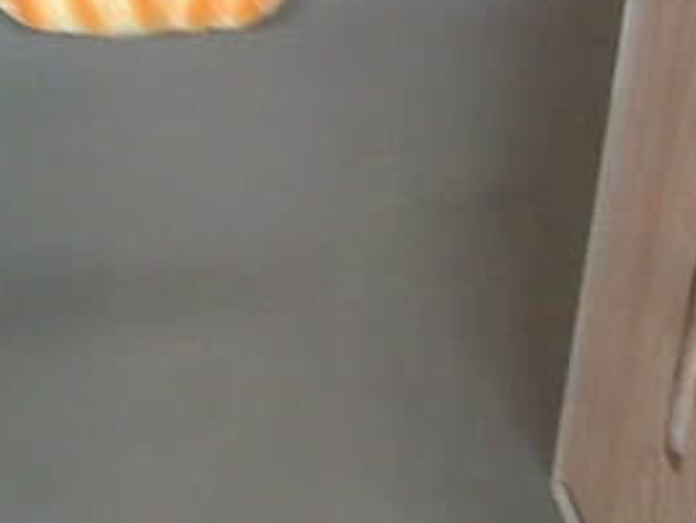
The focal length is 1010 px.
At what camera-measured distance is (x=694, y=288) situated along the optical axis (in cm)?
40.6

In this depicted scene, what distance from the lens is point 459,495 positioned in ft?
1.971

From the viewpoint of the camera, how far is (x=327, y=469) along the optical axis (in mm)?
591

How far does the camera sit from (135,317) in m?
0.556

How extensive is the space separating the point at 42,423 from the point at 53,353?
0.042 metres

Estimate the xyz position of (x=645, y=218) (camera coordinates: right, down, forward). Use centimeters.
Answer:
(14.2, -2.0, 46.7)

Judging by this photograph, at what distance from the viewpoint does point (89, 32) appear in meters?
0.481

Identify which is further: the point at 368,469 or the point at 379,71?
the point at 368,469

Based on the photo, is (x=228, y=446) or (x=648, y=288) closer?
(x=648, y=288)

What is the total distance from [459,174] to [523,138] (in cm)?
4.0

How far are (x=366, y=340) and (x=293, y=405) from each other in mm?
56

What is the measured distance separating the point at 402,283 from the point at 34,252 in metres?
0.194

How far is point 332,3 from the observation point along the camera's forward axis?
0.505 m

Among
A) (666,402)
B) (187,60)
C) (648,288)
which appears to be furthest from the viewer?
(187,60)

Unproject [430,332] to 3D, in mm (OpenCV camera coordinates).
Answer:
(47, 39, 565)

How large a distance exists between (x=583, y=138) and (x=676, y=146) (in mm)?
102

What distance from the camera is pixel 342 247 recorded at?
54.7cm

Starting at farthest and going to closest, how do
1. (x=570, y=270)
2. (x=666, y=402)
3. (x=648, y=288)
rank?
(x=570, y=270) > (x=648, y=288) > (x=666, y=402)

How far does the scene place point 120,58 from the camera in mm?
511

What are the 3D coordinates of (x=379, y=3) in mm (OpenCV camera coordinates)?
(16, -131, 506)

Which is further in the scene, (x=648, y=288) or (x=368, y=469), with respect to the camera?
(x=368, y=469)

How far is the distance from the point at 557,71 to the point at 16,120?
27.8 cm

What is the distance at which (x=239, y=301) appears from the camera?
1.821 ft
